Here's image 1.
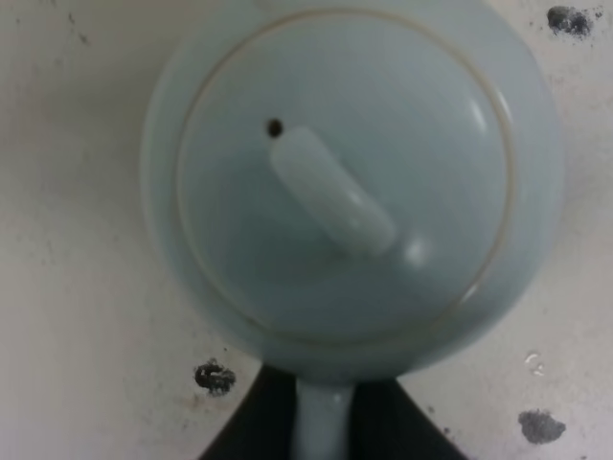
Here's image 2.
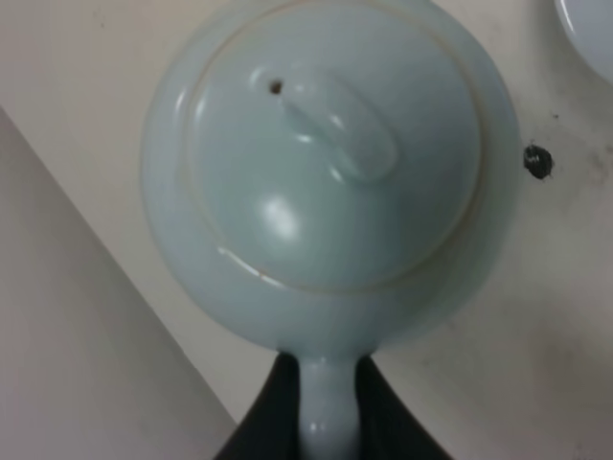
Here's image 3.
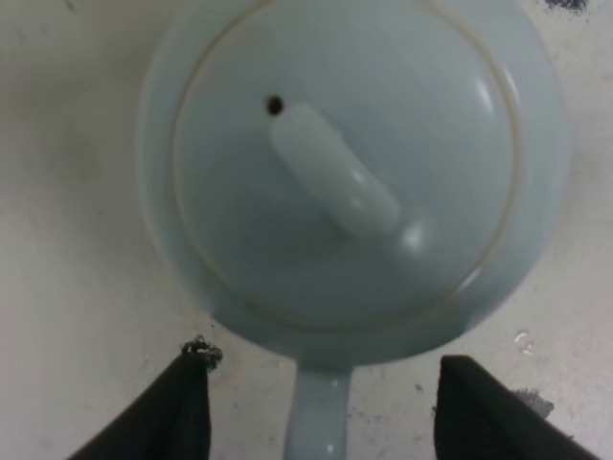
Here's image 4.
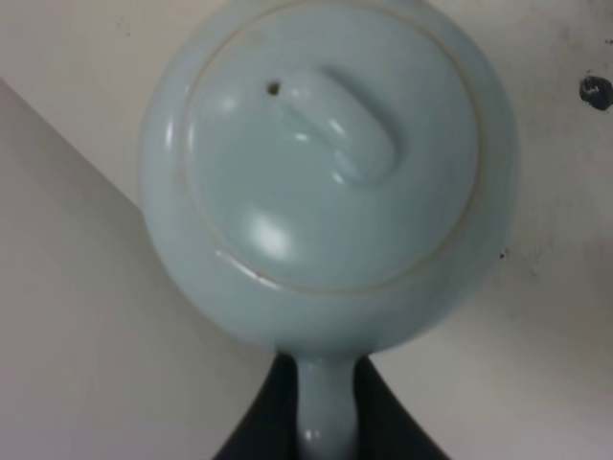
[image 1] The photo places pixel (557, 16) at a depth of 5.7 in.
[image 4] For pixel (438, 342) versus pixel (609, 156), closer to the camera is pixel (609, 156).
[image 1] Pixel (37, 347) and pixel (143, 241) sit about 1.9 in from each other.
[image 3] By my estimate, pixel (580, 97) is 5.8 in from the camera.
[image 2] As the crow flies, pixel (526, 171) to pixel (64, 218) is 14.8 in.
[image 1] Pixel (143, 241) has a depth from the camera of 6.6 in.
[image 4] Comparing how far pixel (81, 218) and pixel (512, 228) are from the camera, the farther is pixel (81, 218).
